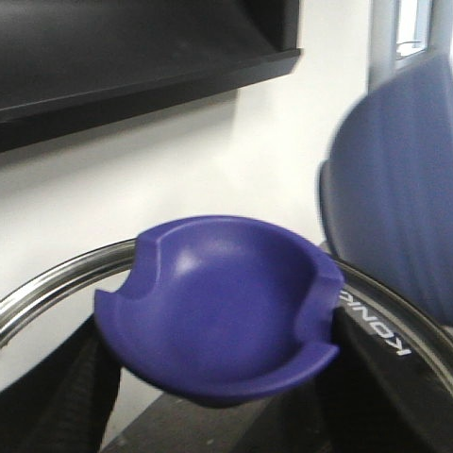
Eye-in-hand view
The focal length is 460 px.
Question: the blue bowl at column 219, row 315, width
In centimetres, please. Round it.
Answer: 5

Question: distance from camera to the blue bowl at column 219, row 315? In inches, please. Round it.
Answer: 4

